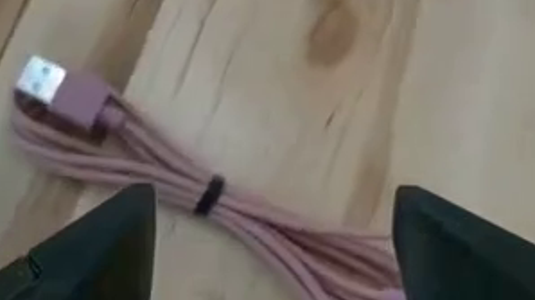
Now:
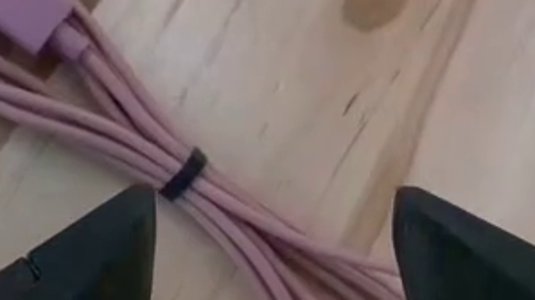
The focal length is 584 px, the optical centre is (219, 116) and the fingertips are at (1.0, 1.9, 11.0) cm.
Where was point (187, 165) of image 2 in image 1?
[210, 186]
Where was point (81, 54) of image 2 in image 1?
[121, 123]
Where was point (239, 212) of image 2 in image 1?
[257, 215]
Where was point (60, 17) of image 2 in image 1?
[101, 101]
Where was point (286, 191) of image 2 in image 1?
[291, 193]
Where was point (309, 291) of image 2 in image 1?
[324, 266]
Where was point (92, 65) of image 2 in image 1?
[129, 129]
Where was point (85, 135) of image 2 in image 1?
[131, 180]
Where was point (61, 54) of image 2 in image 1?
[107, 126]
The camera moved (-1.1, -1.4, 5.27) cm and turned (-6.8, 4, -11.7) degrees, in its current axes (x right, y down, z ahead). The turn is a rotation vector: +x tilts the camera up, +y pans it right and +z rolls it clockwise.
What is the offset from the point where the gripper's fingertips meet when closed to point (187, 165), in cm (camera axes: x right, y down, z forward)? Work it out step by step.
Match in image 1: (210, 186)
Lens distortion: small
Without the rotation = (210, 186) rotated by (6.8, -4, 11.7) degrees = (163, 110)
Parallax in y = 110 − 165 = -55 px
Pixels from centre = 110 − 116 = -6 px
Depth = (focal length × move down − pixels from centre × move ahead) / parallax = (584 × (-1.4) − (-6) × 5.27) / (-55) = (-817.6 − (-31.62)) / (-55) = -785.98 / (-55) = 14.3 cm
Right of the camera = (x − centre x) × depth / focal length = (187 − 219) × 14.3 / 584 = -0.8 cm
Down from the camera = (y − centre y) × depth / focal length = (165 − 116) × 14.3 / 584 = 1.2 cm
From the fingertips = (right, down, depth) − fingertips = (-0.8, 1.2, 14.3) − (1.0, 1.9, 11.0) = (-1.8, -0.7, 3.3) cm
Between the fingers? no
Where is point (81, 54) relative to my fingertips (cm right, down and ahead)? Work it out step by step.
Match in image 1: (121, 123)
Lens distortion: small
Without the rotation = (121, 123) rotated by (6.8, -4, 11.7) degrees = (86, 29)
Parallax in y = 29 − 54 = -25 px
Pixels from centre = 29 − 116 = -87 px
Depth = (focal length × move down − pixels from centre × move ahead) / parallax = (584 × (-1.4) − (-87) × 5.27) / (-25) = (-817.6 − (-458.49)) / (-25) = -359.11 / (-25) = 14.4 cm
Right of the camera = (x − centre x) × depth / focal length = (81 − 219) × 14.4 / 584 = -3.4 cm
Down from the camera = (y − centre y) × depth / focal length = (54 − 116) × 14.4 / 584 = -1.5 cm
From the fingertips = (right, down, depth) − fingertips = (-3.4, -1.5, 14.4) − (1.0, 1.9, 11.0) = (-4.4, -3.4, 3.4) cm
Between the fingers? no
